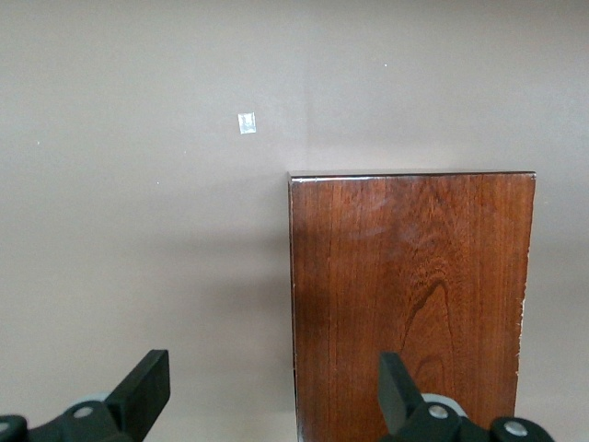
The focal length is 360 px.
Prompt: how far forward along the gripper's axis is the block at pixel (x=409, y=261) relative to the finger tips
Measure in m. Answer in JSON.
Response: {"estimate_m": 0.21}

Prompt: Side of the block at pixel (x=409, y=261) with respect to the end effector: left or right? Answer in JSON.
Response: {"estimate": "right"}

